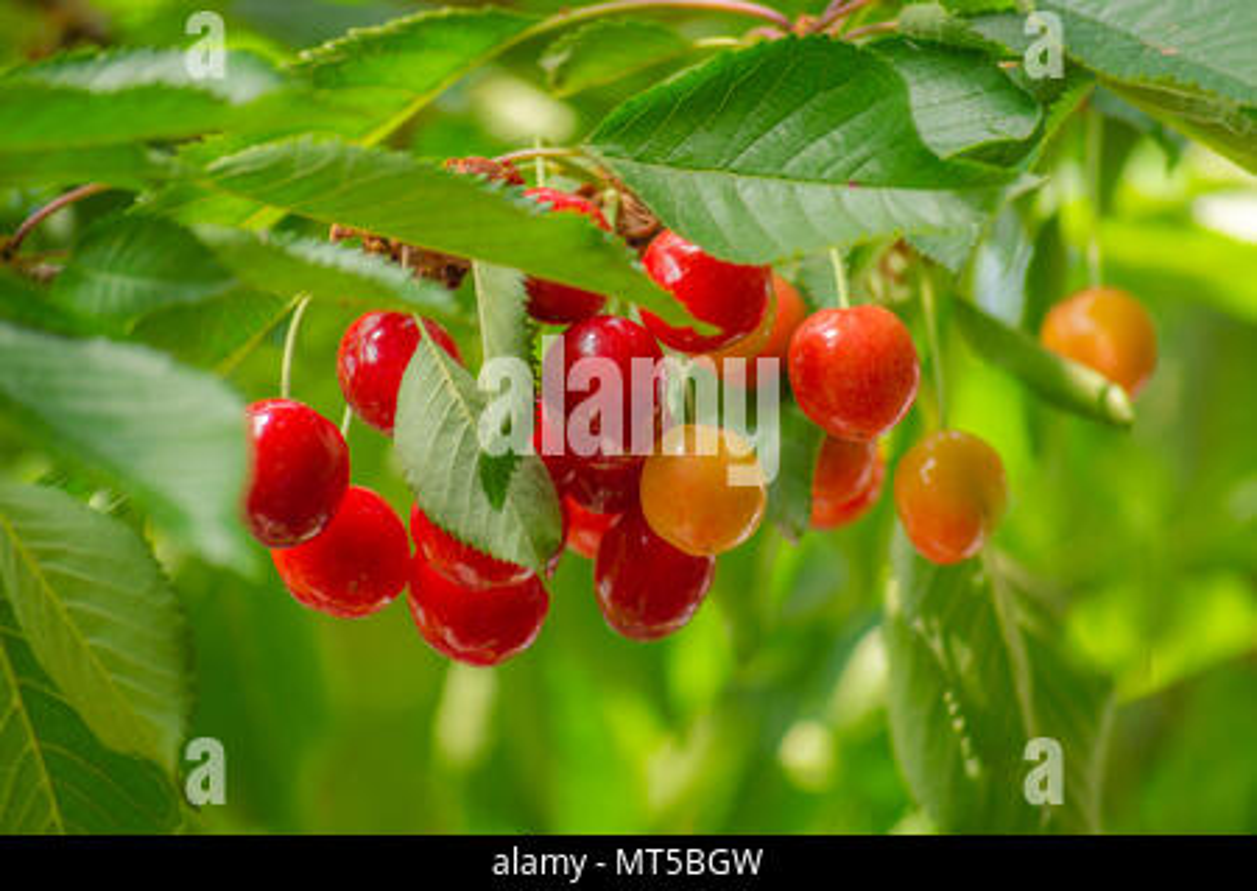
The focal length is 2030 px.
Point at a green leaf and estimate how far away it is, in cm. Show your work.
Location: (437, 213)
Endpoints: (213, 163), (682, 314)
Apparent size = sqrt((682 - 213)^2 + (314 - 163)^2) = 493 px
Physical size ≈ 6.2 cm
Depth = focal length * physical size / apparent size = 2030 * 6.2 / 493 = 25.5 cm
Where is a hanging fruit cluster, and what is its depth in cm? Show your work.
Location: (632, 487)
Endpoints: (247, 512), (1152, 353)
Apparent size = sqrt((1152 - 247)^2 + (512 - 353)^2) = 919 px
Physical size ≈ 13.7 cm
Depth = focal length * physical size / apparent size = 2030 * 13.7 / 919 = 30.3 cm
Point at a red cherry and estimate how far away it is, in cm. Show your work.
Location: (294, 473)
Endpoints: (291, 546), (294, 403)
Apparent size = sqrt((294 - 291)^2 + (546 - 403)^2) = 143 px
Physical size ≈ 2.0 cm
Depth = focal length * physical size / apparent size = 2030 * 2.0 / 143 = 28.4 cm
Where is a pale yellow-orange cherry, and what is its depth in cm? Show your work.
Location: (702, 490)
Endpoints: (685, 425), (719, 551)
Apparent size = sqrt((719 - 685)^2 + (551 - 425)^2) = 131 px
Physical size ≈ 1.9 cm
Depth = focal length * physical size / apparent size = 2030 * 1.9 / 131 = 29.4 cm
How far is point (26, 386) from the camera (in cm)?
22.1
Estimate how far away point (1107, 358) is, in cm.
38.3
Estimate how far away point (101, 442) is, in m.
0.215
